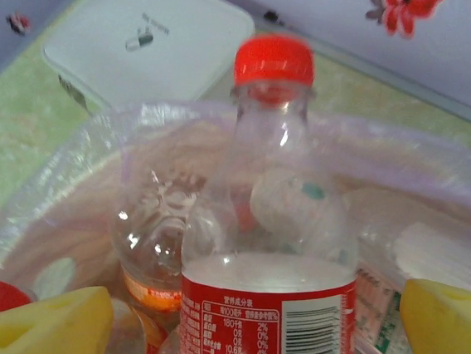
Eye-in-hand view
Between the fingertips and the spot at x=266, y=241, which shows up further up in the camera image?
the spot at x=266, y=241
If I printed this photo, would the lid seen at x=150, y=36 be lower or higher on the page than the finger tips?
higher
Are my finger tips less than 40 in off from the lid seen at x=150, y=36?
yep
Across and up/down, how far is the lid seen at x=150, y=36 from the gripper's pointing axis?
left: 5.5 in, up: 2.2 in
